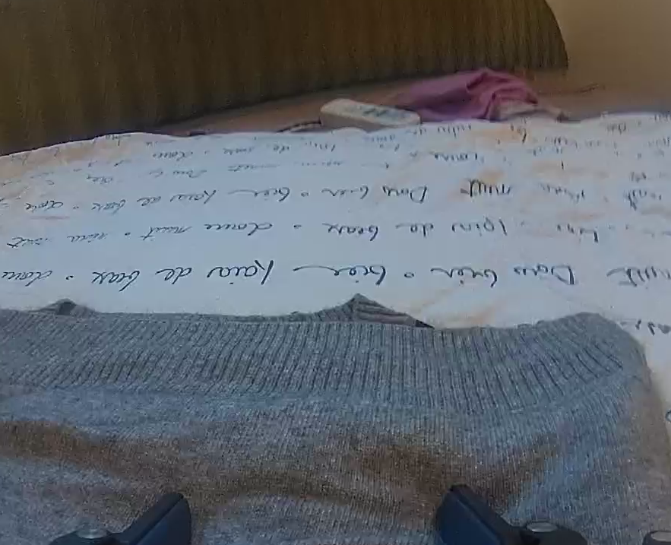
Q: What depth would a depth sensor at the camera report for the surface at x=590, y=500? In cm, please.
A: 12.6
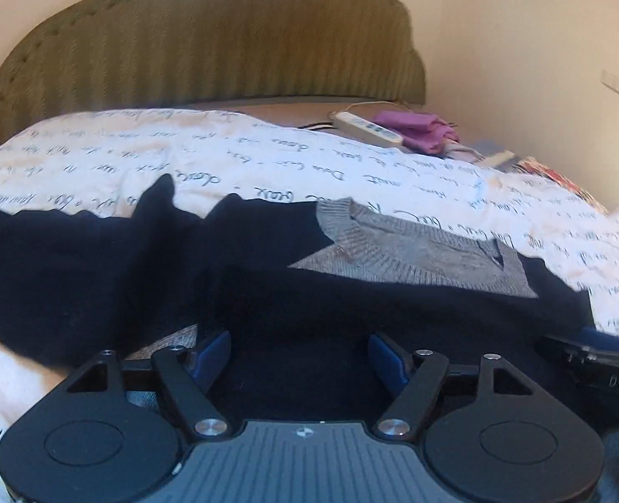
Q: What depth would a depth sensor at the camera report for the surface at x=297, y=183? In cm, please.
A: 30.0
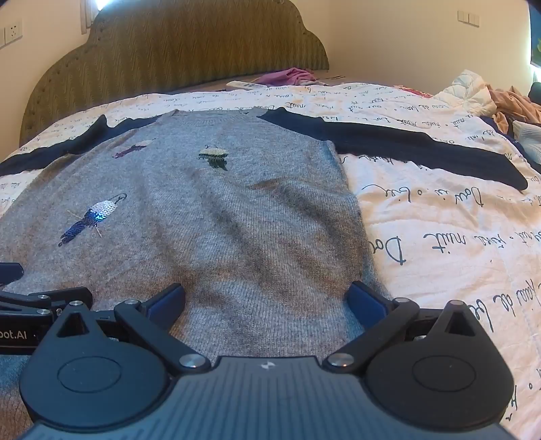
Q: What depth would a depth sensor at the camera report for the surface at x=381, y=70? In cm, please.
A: 148.9
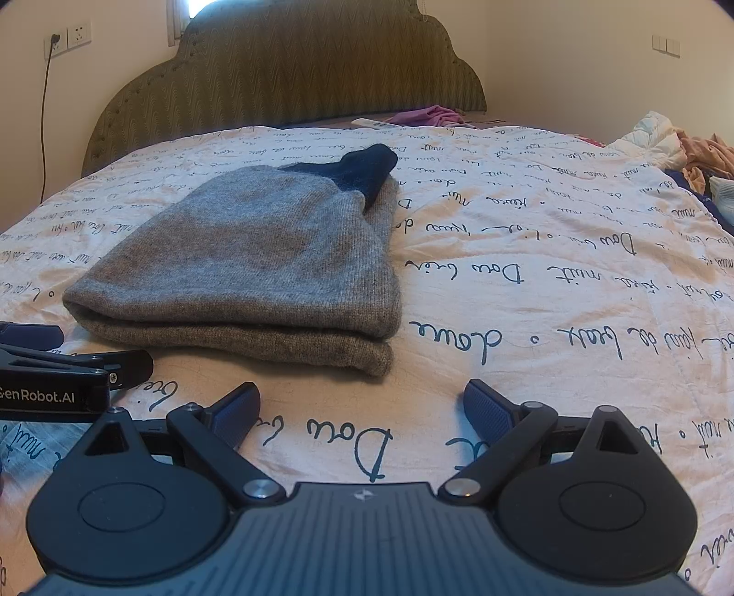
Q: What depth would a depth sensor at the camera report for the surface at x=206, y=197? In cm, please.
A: 24.6
